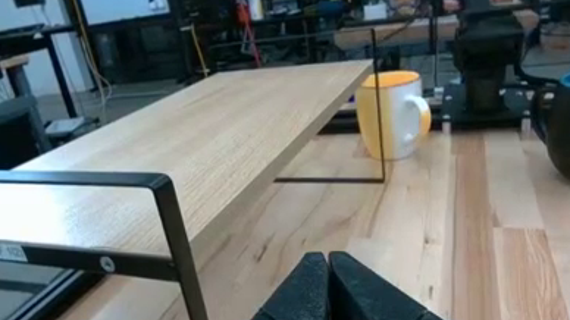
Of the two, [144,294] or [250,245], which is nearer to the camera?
[144,294]

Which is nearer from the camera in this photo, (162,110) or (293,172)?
(162,110)

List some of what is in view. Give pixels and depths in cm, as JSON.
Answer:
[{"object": "orange mug", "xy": [392, 113], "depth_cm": 59.4}]

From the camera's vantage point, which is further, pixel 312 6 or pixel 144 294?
pixel 312 6

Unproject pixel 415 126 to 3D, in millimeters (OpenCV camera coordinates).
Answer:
(167, -42, 617)

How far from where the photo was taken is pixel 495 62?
0.688m

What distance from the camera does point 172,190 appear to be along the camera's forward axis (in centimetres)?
19.5

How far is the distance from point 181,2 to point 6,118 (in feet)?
7.292

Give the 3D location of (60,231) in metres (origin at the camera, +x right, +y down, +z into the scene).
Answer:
(-0.111, 0.035, 0.232)

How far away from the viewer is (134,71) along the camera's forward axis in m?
5.214

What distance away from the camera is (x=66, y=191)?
11.10 inches

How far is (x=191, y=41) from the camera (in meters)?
4.852

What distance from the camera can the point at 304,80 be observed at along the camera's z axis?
1.597 ft

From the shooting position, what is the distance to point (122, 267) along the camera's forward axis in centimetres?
20.7

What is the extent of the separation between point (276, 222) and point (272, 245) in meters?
0.053

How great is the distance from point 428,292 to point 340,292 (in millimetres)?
316

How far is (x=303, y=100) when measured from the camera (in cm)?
41.0

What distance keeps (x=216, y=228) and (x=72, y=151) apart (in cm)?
19.2
